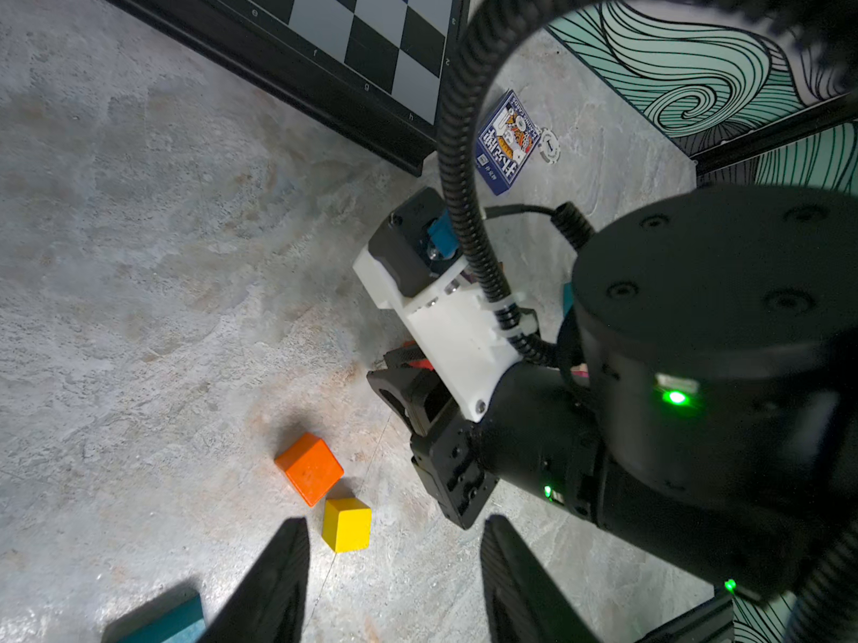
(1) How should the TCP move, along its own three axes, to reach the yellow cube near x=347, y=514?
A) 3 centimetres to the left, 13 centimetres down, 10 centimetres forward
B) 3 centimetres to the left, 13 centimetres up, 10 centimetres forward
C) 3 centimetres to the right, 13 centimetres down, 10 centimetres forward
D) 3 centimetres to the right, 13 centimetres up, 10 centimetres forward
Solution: A
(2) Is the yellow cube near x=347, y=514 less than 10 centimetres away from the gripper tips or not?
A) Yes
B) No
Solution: B
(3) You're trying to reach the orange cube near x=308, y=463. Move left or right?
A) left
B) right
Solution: A
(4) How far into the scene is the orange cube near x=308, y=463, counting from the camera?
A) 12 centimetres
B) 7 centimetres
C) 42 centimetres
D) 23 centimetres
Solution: D
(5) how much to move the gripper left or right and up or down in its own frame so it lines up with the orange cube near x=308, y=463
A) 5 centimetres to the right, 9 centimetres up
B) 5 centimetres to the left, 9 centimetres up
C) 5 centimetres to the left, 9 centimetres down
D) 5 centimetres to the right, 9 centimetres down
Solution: C
